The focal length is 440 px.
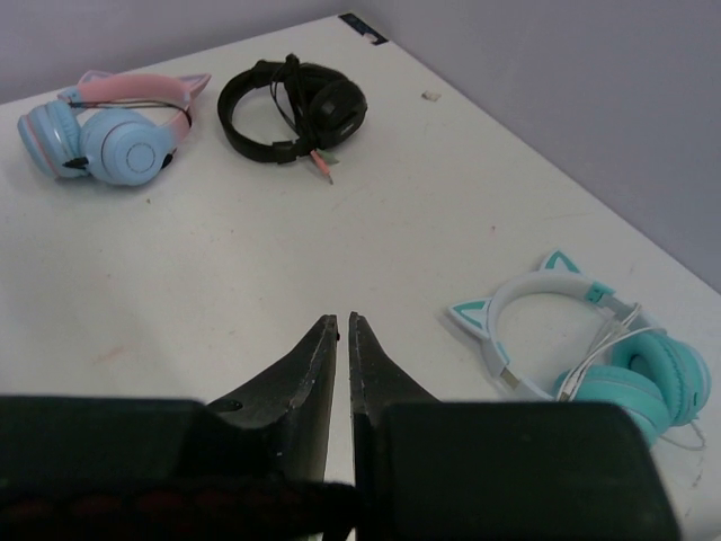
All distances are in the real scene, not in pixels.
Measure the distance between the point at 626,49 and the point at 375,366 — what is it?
0.566 m

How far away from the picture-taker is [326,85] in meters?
0.551

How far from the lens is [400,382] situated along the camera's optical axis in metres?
0.090

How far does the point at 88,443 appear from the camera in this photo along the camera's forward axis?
0.032 m

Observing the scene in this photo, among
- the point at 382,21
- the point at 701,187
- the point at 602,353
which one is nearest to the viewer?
the point at 602,353

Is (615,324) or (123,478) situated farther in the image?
(615,324)

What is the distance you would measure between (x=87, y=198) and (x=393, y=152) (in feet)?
1.244

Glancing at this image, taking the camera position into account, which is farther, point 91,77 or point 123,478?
point 91,77

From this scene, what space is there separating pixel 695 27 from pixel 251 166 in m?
0.499

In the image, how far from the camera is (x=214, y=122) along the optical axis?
0.593 meters

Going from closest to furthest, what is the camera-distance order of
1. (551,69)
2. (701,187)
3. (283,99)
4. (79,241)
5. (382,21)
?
(79,241)
(701,187)
(551,69)
(283,99)
(382,21)

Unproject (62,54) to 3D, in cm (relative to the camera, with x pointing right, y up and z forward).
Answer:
(-40.5, 30.1, 59.1)

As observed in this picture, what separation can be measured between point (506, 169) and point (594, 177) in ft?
0.380

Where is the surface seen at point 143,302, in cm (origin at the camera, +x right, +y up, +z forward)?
(-21.5, -2.5, 43.4)

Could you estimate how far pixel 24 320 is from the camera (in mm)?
409

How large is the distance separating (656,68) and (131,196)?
1.985 ft

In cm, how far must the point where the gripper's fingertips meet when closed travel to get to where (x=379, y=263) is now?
34.8

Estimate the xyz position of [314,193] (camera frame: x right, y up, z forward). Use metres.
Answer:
(-0.057, 0.103, 0.542)

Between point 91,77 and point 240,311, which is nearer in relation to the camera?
point 240,311

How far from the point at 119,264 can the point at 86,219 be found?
0.077 metres

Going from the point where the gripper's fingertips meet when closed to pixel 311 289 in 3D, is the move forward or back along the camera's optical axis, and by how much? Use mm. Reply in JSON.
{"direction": "forward", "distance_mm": 316}

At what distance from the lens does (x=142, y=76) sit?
58.0cm

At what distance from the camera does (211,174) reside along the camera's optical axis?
0.539 metres

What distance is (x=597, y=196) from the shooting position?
59.9 cm

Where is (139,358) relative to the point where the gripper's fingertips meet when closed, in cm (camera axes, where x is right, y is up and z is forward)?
(-19.7, -5.8, 25.2)

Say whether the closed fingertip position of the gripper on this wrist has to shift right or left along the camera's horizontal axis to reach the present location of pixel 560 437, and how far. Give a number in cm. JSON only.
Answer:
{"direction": "right", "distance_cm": 2.1}

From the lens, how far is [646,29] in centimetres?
47.0
